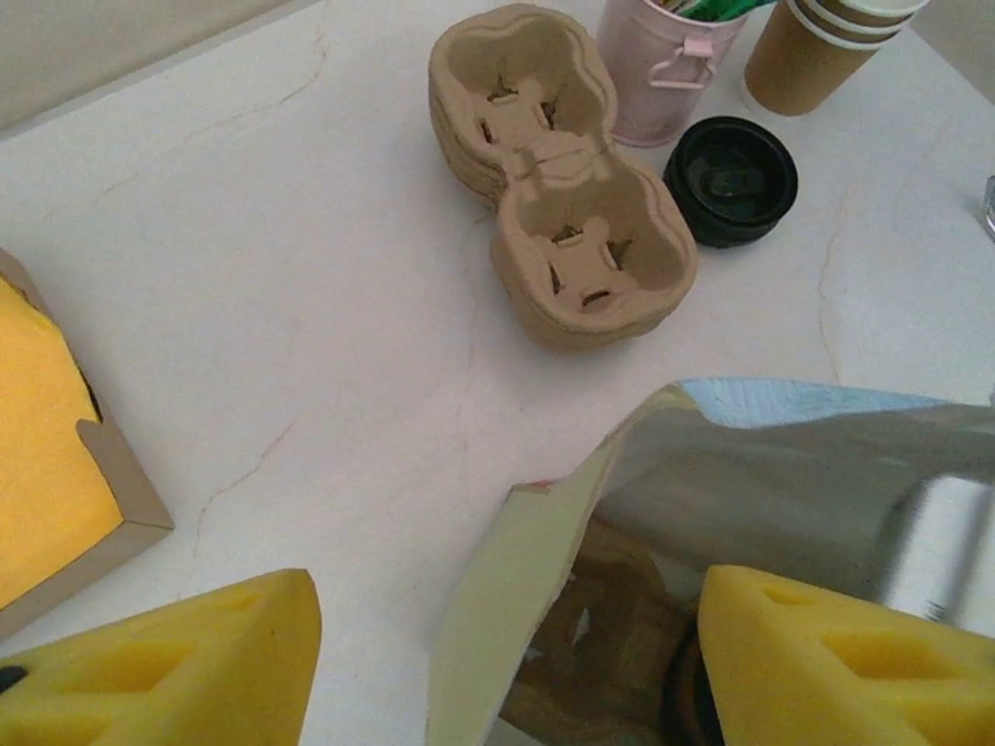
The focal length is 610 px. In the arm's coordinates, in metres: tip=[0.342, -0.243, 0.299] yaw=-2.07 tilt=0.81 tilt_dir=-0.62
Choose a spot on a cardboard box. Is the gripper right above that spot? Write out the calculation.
Cardboard box: pixel (134, 498)
Going straight down, the gripper lands at: (448, 597)
Gap right in the image ≈ -0.168 m
Gap up in the image ≈ 0.050 m
Image right, in the arm's axes = (cos(yaw), sin(yaw)) = (cos(-2.07), sin(-2.07)) = (-0.479, -0.878)
Image up, in the arm's axes = (-sin(yaw), cos(yaw)) = (0.878, -0.479)
Move = gap right · image right + gap up · image up = -0.168 · (-0.479, -0.878) + 0.050 · (0.878, -0.479) = (0.124, 0.124) m
New position = tip + move = (0.342, -0.243) + (0.124, 0.124) = (0.466, -0.119) m
Length of the move = √(0.124² + 0.124²) = 0.175 m
Lined up (within 0.02 m)? 0.175 ≥ 0.02, so no
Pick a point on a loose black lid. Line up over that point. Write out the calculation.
Loose black lid: pixel (731, 179)
Going straight down, the gripper lands at: (448, 597)
Gap right in the image ≈ 0.196 m
Gap up in the image ≈ 0.281 m
Image right, in the arm's axes = (cos(yaw), sin(yaw)) = (cos(-2.07), sin(-2.07)) = (-0.479, -0.878)
Image up, in the arm's axes = (-sin(yaw), cos(yaw)) = (0.878, -0.479)
Move = gap right · image right + gap up · image up = 0.196 · (-0.479, -0.878) + 0.281 · (0.878, -0.479) = (0.153, -0.307) m
New position = tip + move = (0.342, -0.243) + (0.153, -0.307) = (0.495, -0.550) m
Length of the move = √(0.153² + (-0.307)²) = 0.343 m
Lined up before moving (within 0.02 m)? 0.343 ≥ 0.02, so no
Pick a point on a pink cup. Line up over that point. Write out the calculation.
Pink cup: pixel (669, 62)
Going straight down, the gripper lands at: (448, 597)
Gap right in the image ≈ 0.130 m
Gap up in the image ≈ 0.317 m
Image right, in the arm's axes = (cos(yaw), sin(yaw)) = (cos(-2.07), sin(-2.07)) = (-0.479, -0.878)
Image up, in the arm's axes = (-sin(yaw), cos(yaw)) = (0.878, -0.479)
Move = gap right · image right + gap up · image up = 0.130 · (-0.479, -0.878) + 0.317 · (0.878, -0.479) = (0.216, -0.266) m
New position = tip + move = (0.342, -0.243) + (0.216, -0.266) = (0.558, -0.509) m
Length of the move = √(0.216² + (-0.266)²) = 0.343 m
Lined up before moving (within 0.02 m)? 0.343 ≥ 0.02, so no
